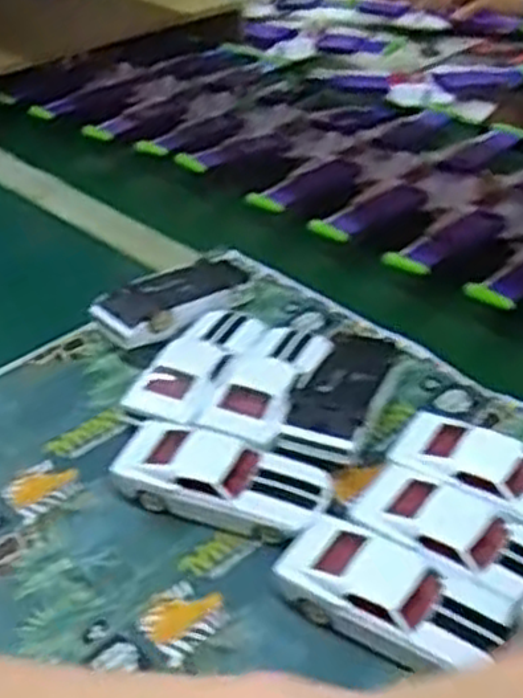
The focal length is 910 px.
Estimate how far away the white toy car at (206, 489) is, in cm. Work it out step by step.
Edge pixels: (118, 454), (326, 509)
Physical size ≈ 13.2 cm
Apparent size = √((326 − 118)² + (509 − 454)²) = 215 px
Depth = focal length × physical size ÷ apparent size = 910 × 13.2 ÷ 215 = 55.9 cm
